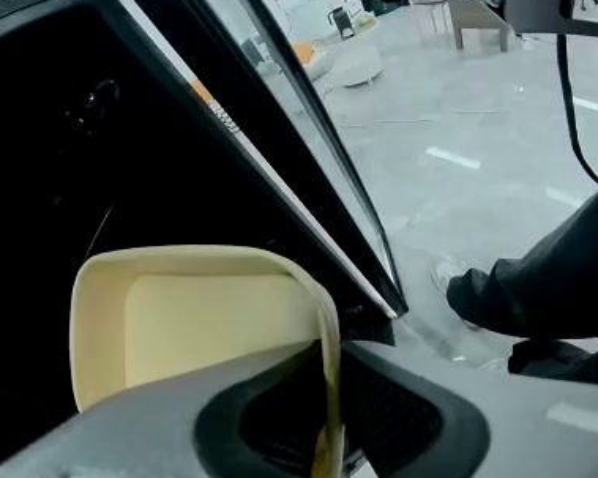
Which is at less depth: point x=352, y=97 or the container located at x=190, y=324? container located at x=190, y=324
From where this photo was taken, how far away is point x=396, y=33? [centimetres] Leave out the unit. 211.8
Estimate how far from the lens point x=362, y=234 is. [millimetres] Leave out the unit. 411
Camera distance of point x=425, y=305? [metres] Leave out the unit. 0.791
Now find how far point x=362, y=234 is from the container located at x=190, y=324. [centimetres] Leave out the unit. 32.9
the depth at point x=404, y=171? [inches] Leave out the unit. 44.6
